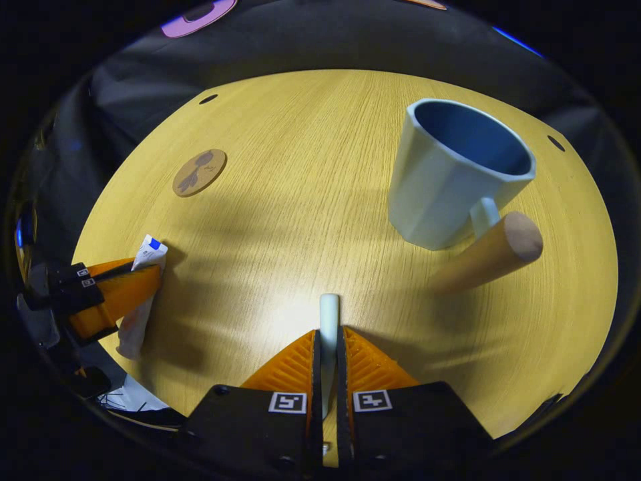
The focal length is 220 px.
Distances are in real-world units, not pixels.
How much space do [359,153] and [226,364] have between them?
26.4 cm

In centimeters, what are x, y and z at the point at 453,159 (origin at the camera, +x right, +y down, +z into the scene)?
(5.3, -3.7, 6.7)

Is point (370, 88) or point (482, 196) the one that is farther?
point (370, 88)

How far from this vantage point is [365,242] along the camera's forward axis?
16.8 cm

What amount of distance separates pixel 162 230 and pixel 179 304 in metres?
0.107

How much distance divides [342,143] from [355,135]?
2.4 centimetres

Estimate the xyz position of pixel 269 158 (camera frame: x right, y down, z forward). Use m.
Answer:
(-0.059, -0.106, 0.223)

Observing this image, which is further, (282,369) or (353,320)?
(353,320)

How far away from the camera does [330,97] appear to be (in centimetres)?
27.5

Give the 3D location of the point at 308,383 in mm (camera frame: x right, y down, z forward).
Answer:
(-6, 73, 76)

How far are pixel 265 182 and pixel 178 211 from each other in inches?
4.58

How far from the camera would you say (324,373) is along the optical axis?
0.116m

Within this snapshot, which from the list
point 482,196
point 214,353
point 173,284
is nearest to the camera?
point 482,196

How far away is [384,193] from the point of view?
184mm

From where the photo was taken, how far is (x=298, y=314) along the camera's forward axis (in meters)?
0.152

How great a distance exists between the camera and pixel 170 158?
0.270m

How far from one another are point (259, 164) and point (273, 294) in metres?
0.162

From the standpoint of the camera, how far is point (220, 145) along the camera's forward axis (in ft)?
0.831

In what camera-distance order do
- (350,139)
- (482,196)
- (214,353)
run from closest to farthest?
1. (482,196)
2. (214,353)
3. (350,139)

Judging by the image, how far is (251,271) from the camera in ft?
0.559

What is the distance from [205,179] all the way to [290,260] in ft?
0.526

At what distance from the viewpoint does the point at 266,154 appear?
0.227 metres

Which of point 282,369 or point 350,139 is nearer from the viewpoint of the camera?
point 282,369
